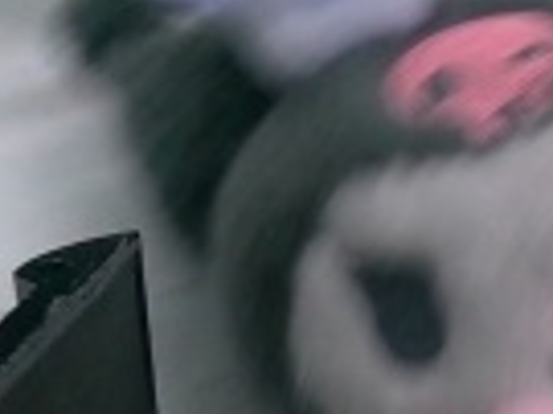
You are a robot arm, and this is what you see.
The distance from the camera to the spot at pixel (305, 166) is 8.6 cm.
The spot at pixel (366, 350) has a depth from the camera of 8.0 cm.
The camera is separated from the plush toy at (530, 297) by 7.5 cm.
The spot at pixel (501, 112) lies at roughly 8.1 cm from the camera.
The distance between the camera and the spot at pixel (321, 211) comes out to 8.4 cm.
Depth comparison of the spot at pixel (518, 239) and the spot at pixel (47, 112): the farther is the spot at pixel (47, 112).
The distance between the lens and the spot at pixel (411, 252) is 7.9 cm.
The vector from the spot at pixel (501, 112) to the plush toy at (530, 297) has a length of 1.8 cm.
